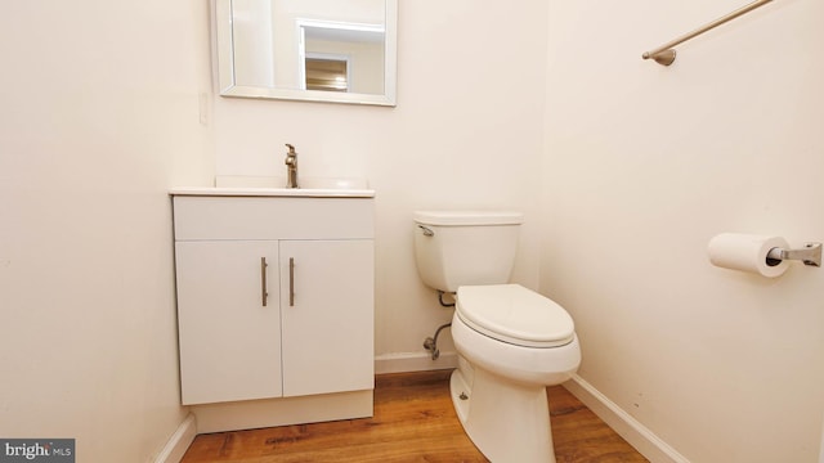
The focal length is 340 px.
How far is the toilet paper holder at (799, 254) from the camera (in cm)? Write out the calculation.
Endpoints: (767, 254), (822, 255)
True size: about 10.8 cm
Size in the image = sqrt((822 - 767)^2 + (255 - 254)^2) = 55 px
Depth = focal length * true size / size in the image = 340 * 10.8 / 55 = 66.8 cm
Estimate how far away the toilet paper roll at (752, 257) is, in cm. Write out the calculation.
Endpoints: (706, 253), (787, 261)
True size: about 16.8 cm
Size in the image = sqrt((787 - 706)^2 + (261 - 253)^2) = 81 px
Depth = focal length * true size / size in the image = 340 * 16.8 / 81 = 70.5 cm
